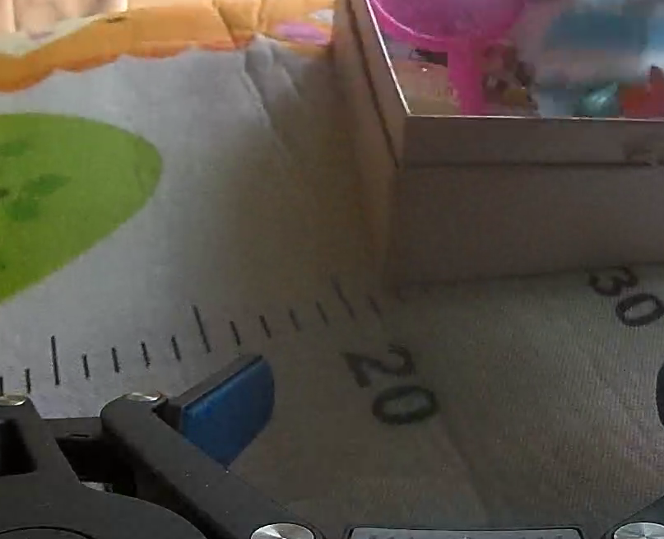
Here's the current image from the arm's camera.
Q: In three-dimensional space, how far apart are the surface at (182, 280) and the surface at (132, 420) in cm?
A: 12.4 cm.
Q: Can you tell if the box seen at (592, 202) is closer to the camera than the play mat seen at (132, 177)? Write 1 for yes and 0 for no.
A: 1
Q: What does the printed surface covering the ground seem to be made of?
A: Woven fabric
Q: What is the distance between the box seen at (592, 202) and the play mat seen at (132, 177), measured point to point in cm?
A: 18.5 cm.
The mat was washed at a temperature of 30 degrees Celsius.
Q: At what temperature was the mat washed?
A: The mat was washed at 30 degrees Celsius.
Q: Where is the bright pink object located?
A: The bright pink object is in the box.
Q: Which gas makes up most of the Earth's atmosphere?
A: Nitrogen
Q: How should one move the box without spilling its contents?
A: One should keep it level and support it from beneath with a steady grip.
